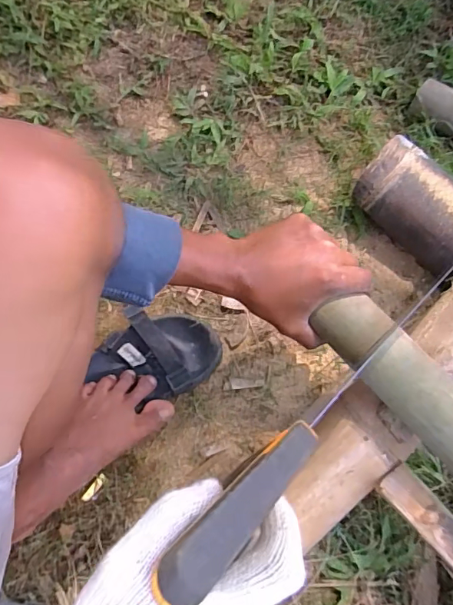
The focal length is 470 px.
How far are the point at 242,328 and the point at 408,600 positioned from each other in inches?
14.93

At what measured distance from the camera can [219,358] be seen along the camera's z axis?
630 millimetres

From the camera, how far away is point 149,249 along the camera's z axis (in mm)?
389

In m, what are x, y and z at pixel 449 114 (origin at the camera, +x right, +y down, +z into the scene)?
(0.329, -0.277, 0.688)

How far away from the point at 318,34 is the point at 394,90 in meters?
0.158

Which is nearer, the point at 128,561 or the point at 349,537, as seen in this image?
the point at 128,561

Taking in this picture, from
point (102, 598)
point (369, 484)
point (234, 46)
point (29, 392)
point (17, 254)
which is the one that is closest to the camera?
point (17, 254)

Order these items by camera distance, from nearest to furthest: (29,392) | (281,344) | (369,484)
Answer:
(29,392) → (369,484) → (281,344)

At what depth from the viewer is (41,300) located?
22.9 centimetres

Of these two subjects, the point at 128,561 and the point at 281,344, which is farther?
the point at 281,344

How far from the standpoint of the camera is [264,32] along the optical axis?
0.767 meters

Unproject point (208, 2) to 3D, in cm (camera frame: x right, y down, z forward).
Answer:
(-3.0, -50.2, 78.2)

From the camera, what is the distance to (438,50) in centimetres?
74.7

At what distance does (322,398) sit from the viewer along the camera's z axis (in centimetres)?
61.5

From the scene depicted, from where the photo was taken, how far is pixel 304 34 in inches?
30.19

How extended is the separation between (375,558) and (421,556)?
5.9 cm

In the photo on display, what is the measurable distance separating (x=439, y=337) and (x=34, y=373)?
1.324 feet

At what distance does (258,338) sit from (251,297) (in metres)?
0.227

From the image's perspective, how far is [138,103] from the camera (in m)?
0.773

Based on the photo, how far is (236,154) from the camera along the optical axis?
2.396 ft

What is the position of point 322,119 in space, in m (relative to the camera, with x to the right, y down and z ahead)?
(0.152, -0.289, 0.739)

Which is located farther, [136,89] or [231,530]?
[136,89]

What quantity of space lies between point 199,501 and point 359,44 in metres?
0.774
